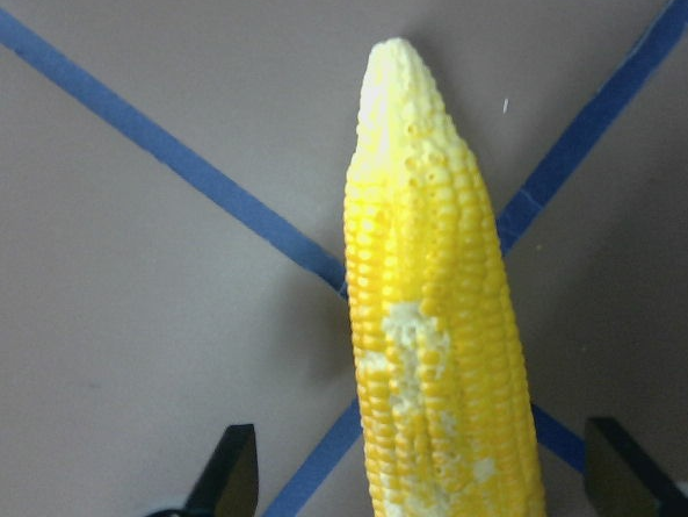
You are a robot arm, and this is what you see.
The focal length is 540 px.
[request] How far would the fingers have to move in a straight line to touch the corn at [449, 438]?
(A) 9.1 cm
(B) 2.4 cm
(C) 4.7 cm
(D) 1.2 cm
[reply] B
